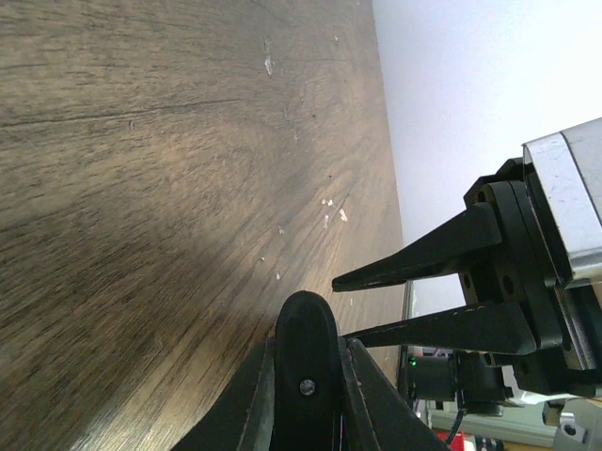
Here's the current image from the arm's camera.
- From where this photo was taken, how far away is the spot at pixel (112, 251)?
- Depth: 9.0 cm.
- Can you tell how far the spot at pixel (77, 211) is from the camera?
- It's roughly 8.1 cm from the lens.
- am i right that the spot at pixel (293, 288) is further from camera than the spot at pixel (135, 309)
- Yes.
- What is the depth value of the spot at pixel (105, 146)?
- Close to 9.0 cm.
